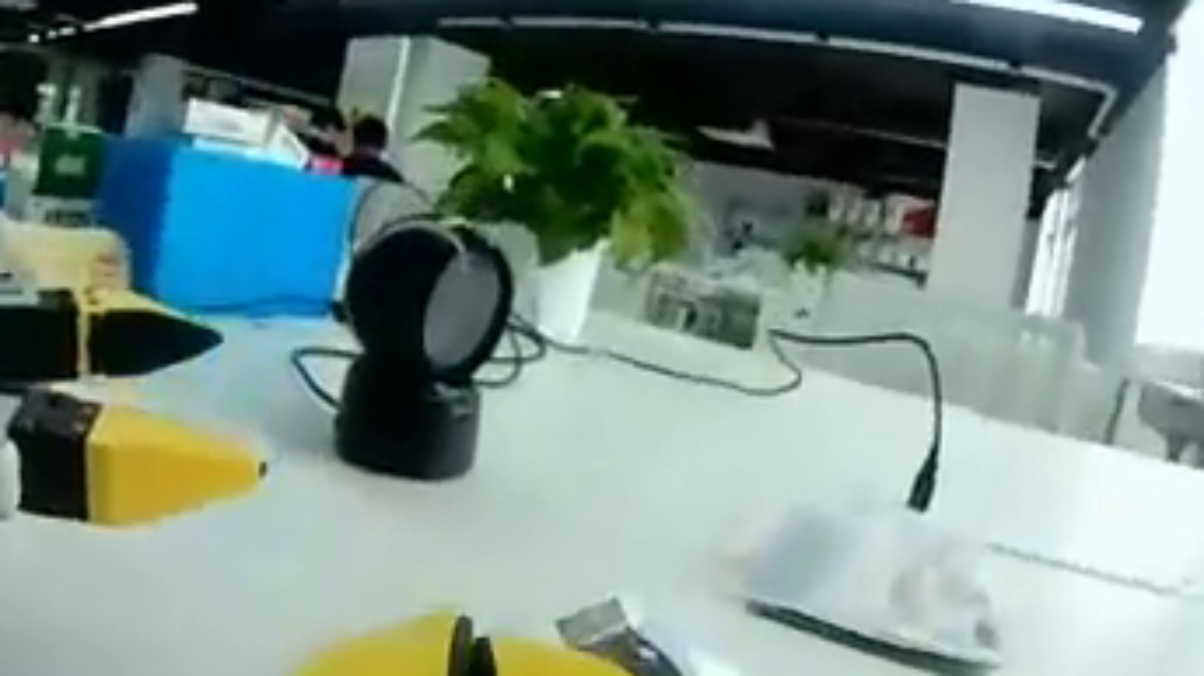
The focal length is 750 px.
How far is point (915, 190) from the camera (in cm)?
496.8
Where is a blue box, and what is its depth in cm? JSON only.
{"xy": [229, 229], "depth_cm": 63.7}
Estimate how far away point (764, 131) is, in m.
5.267
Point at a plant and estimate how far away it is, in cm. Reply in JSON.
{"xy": [561, 166], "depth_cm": 85.3}
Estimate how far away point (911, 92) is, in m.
4.921
